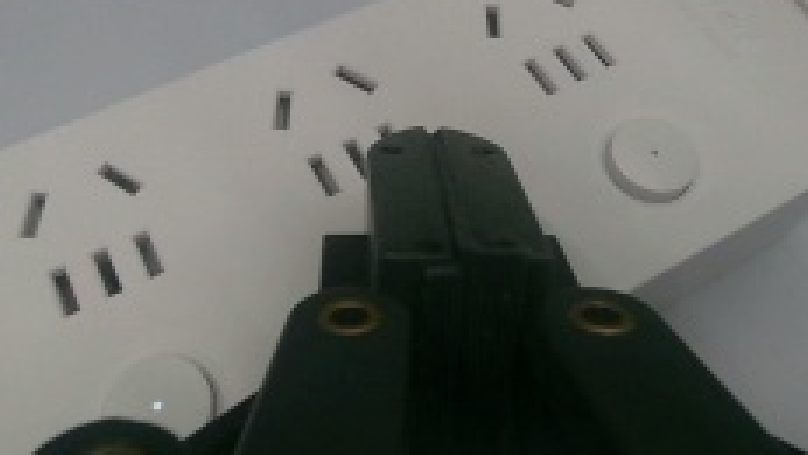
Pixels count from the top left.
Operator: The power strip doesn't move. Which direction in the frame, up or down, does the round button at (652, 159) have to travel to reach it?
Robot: down
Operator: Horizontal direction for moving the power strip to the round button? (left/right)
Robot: right
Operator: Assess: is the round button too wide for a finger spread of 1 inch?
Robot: no
